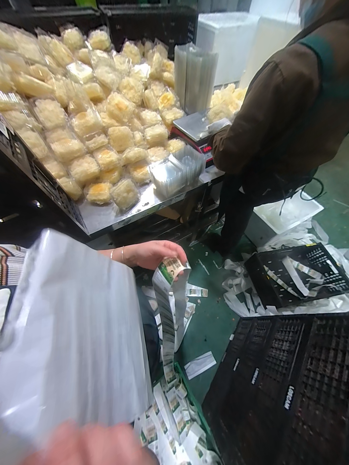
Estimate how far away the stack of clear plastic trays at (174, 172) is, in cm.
73.8
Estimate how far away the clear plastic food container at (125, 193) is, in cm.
67.4
